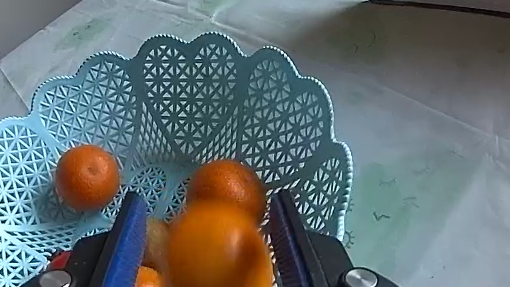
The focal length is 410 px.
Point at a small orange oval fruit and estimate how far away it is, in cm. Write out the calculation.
Pixel: (87, 173)
Edge pixels: (87, 144), (87, 210)
Size in pixels = 210 - 144 = 66 px
True size ≈ 3.8 cm
Distance = focal length * true size / size in pixels = 410 * 3.8 / 66 = 23.6 cm
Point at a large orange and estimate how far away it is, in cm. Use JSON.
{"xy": [220, 275], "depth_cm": 9.9}
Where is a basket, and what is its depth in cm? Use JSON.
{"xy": [176, 107], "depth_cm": 26.0}
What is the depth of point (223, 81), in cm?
24.3
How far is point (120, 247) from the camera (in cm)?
9.1
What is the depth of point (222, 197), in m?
0.183
